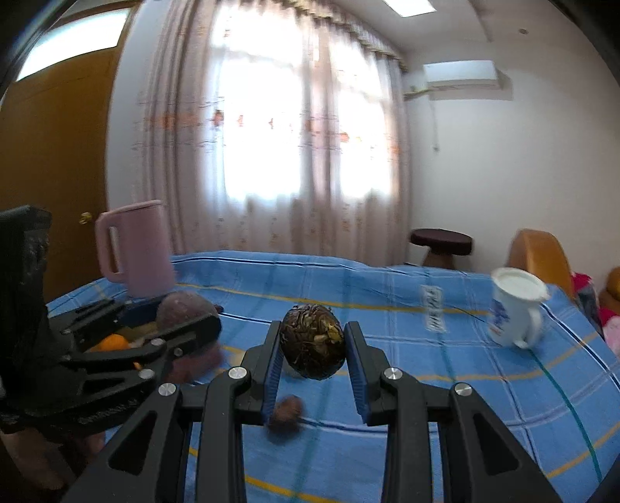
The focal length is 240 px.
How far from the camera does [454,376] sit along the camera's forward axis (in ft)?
0.748

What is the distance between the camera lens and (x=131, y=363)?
0.086 metres

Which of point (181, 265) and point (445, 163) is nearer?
point (181, 265)

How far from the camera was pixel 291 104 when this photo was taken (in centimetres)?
123.6

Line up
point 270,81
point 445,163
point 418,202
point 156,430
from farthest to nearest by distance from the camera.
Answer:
point 418,202
point 445,163
point 270,81
point 156,430

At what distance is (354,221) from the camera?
1.847 meters

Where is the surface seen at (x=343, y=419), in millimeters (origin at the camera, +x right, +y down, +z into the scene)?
(30, 149, 196)

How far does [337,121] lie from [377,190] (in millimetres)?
769

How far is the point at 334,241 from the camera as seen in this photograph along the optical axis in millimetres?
1736

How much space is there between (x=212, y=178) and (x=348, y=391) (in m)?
1.160

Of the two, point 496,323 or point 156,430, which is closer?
point 156,430

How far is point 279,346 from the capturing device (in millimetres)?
100

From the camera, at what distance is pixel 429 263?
1.939m

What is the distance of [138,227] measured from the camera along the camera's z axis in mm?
416

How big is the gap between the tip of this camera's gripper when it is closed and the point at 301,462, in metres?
0.133

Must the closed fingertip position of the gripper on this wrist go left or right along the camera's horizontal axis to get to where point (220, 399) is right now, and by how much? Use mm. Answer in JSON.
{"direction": "left", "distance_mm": 29}

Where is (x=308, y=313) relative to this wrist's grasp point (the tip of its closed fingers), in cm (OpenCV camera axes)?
(-0.3, -1.5, -2.1)

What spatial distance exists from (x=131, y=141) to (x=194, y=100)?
379mm

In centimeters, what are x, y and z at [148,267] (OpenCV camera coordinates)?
(-37.3, 0.4, 44.7)

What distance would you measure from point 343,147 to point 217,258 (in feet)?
4.775

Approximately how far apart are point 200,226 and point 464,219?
2.305m

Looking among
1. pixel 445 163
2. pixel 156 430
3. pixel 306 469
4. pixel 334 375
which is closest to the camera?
pixel 156 430

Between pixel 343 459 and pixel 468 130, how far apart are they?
2655 mm

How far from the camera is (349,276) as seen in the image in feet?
1.414

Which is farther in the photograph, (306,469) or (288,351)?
(306,469)

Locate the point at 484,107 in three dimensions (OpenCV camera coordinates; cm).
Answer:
(168.9, -156.6, 147.1)

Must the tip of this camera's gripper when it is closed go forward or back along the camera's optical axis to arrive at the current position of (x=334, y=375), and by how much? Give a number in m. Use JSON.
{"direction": "forward", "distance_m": 0.130}
